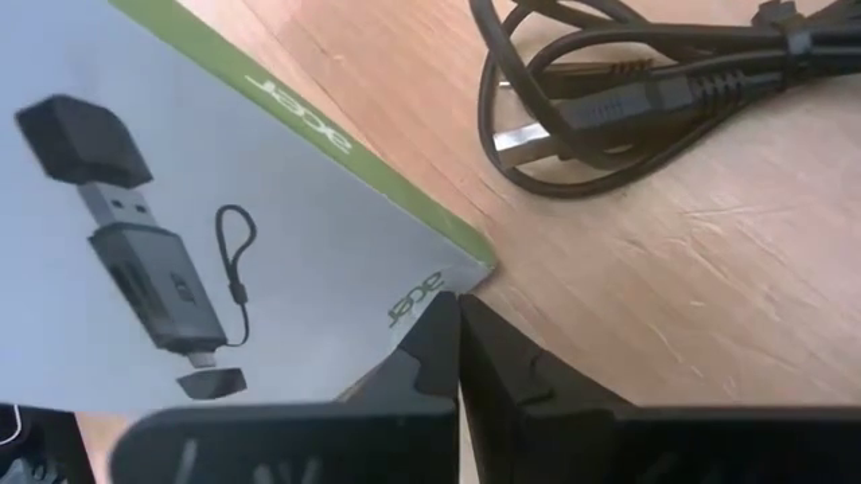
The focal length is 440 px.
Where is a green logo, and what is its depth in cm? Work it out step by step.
Pixel: (432, 283)
Opposite edges: (391, 317), (441, 276)
Apparent span = sqrt((441 - 391)^2 + (317 - 276)^2) = 65 px
Physical span: about 1.7 cm
Depth = focal length * physical span / apparent span = 440 * 1.7 / 65 = 11.5 cm
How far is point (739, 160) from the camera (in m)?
0.091
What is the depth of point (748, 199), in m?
0.089
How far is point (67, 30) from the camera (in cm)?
5.9
